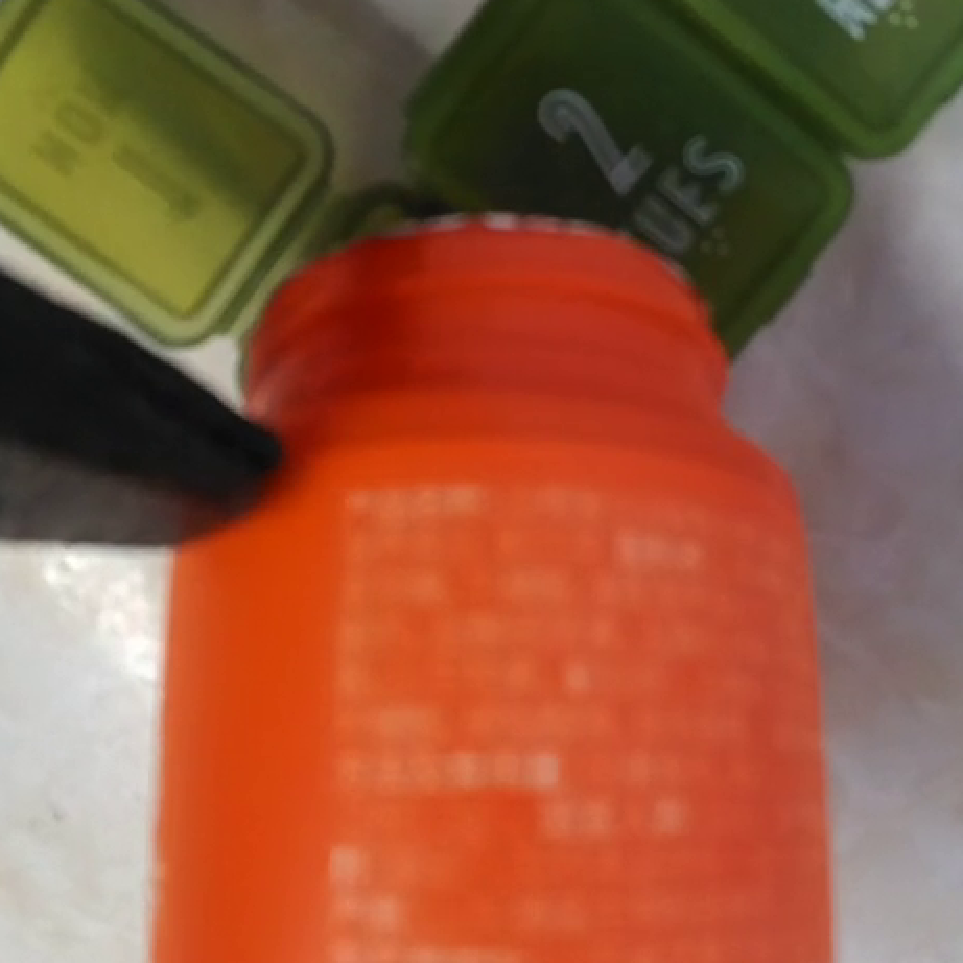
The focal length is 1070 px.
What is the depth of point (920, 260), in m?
0.125
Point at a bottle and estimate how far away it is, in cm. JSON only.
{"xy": [494, 711], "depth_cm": 5.9}
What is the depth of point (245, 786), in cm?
6.2
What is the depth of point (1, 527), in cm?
6.5
